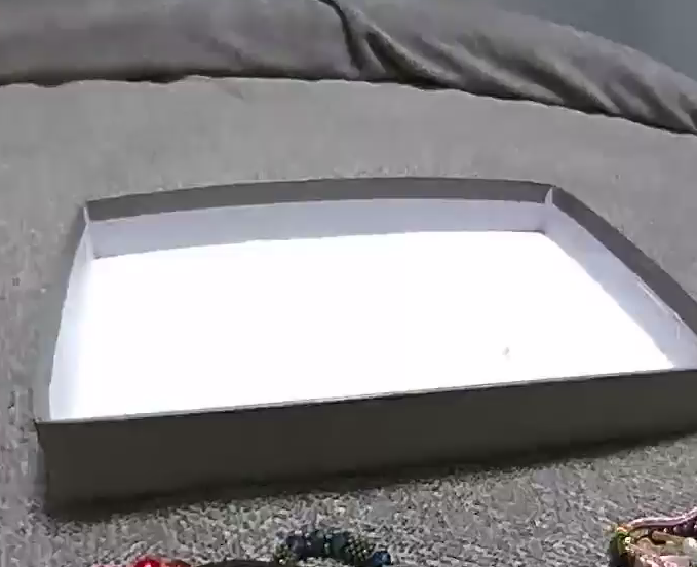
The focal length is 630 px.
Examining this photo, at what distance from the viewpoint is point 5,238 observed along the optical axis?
35.0 cm

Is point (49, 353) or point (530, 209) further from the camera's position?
point (530, 209)

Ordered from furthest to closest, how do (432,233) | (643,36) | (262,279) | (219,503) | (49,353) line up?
1. (643,36)
2. (432,233)
3. (262,279)
4. (49,353)
5. (219,503)

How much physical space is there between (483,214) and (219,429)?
26.0 cm

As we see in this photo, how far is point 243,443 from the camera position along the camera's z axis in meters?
0.191

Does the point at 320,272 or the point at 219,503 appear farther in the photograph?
the point at 320,272

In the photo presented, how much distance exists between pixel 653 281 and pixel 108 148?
1.378ft

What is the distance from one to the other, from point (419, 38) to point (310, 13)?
0.139 metres

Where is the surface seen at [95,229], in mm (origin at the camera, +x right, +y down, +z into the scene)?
(-137, -34, 333)

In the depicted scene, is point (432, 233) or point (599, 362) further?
point (432, 233)

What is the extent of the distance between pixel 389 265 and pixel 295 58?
499 millimetres

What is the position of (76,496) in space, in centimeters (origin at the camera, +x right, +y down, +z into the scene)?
(-8.9, 6.8, 18.6)

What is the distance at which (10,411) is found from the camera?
222 millimetres

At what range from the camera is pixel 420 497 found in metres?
0.206

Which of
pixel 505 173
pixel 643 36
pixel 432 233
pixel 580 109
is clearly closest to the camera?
pixel 432 233

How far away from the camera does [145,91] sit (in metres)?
0.669

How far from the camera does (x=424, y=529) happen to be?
194mm

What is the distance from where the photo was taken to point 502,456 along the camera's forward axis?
224 millimetres

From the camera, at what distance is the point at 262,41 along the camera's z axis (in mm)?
754

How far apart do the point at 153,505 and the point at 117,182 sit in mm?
303

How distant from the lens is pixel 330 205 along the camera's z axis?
36.8cm

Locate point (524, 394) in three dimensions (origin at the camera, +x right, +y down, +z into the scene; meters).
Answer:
(0.061, 0.035, 0.210)

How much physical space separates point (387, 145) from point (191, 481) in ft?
1.358
